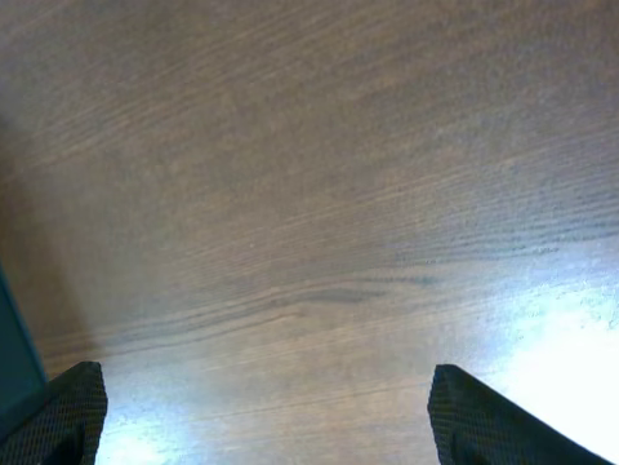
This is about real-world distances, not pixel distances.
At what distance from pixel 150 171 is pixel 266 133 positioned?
9.6 cm

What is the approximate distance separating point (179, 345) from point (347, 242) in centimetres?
16.6

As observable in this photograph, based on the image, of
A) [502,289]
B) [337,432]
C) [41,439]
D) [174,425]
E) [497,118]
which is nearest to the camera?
[41,439]

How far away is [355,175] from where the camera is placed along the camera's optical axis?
0.289 metres

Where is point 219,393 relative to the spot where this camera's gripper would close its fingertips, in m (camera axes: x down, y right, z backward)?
(0.100, -0.066, -0.251)

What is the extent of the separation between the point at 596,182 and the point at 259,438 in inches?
12.05

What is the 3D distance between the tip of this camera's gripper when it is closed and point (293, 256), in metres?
0.215

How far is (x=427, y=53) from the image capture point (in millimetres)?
266

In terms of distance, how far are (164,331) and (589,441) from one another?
1.053 ft

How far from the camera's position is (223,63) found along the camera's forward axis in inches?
11.20

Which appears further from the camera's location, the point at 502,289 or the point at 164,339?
the point at 164,339

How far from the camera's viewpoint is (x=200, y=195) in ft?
1.013

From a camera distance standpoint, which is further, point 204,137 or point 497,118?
point 204,137

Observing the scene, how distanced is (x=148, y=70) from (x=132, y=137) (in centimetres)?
5.1

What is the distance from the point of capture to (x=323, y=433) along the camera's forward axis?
0.339 meters

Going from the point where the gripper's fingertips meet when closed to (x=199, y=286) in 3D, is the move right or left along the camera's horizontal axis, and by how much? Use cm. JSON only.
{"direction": "left", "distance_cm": 7.8}

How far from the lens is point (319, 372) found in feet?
1.073

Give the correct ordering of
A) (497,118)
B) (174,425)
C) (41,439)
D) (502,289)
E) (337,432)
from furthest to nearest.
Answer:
1. (174,425)
2. (337,432)
3. (502,289)
4. (497,118)
5. (41,439)

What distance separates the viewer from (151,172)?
31.0cm

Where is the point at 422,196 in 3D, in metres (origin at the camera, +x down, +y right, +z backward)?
(-0.024, 0.074, -0.286)

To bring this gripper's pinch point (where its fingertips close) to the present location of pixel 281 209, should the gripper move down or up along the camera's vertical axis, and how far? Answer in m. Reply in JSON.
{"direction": "up", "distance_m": 0.051}

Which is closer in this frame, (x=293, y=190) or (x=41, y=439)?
(x=41, y=439)

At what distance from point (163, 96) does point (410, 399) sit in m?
0.289

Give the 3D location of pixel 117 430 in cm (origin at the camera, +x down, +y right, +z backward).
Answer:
(18.5, -17.9, -37.3)

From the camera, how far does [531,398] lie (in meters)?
0.306

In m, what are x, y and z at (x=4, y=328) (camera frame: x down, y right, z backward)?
(0.085, -0.269, -0.342)

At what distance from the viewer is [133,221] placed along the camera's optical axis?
1.056 ft
